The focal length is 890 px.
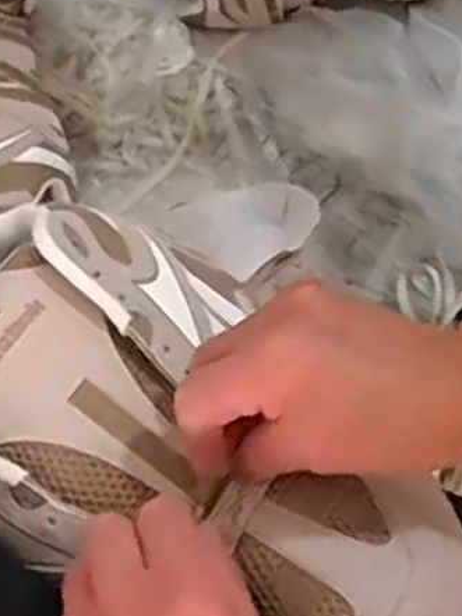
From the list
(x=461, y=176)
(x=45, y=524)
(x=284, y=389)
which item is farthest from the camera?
(x=461, y=176)

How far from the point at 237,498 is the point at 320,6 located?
0.577 metres

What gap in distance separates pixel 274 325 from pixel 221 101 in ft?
1.803

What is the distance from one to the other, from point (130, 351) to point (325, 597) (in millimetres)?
113

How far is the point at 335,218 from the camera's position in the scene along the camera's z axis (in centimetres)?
78.5

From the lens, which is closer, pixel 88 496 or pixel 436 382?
pixel 436 382

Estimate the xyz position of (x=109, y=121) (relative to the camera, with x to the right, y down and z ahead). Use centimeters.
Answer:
(-11.1, -17.1, 79.8)

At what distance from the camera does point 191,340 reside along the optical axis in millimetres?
368

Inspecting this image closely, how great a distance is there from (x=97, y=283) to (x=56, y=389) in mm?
44

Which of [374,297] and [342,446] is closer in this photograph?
[342,446]

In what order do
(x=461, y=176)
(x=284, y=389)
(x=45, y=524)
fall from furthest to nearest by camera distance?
(x=461, y=176) → (x=45, y=524) → (x=284, y=389)

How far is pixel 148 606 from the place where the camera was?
26.7 centimetres

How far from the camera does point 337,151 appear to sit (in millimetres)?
791

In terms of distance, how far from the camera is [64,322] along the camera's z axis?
0.345 metres

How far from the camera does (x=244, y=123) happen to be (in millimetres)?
813

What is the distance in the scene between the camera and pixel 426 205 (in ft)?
2.461

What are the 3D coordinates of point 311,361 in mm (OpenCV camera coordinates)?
(26, 17, 293)

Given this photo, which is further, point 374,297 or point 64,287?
point 374,297

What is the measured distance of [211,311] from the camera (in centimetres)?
39.5

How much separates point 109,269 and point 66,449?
0.074 meters

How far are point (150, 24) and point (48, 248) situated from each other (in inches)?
20.71

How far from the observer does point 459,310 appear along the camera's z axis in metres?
0.737

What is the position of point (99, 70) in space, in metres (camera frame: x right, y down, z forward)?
(-0.118, -0.215, 0.781)
